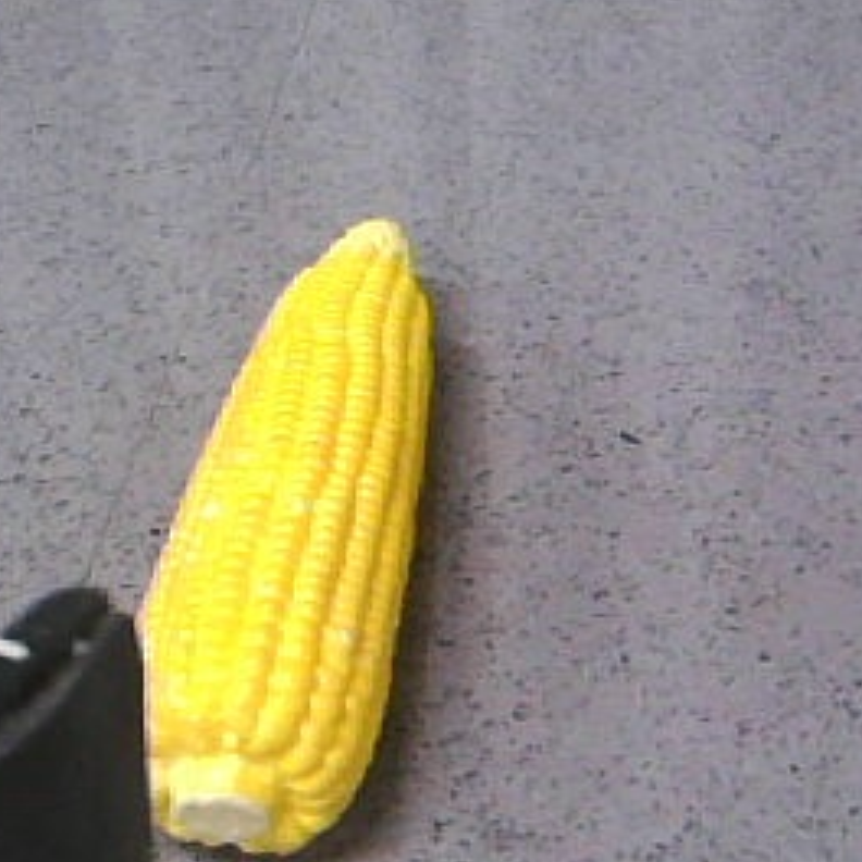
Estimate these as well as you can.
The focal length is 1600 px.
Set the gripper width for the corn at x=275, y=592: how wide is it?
0.05 metres
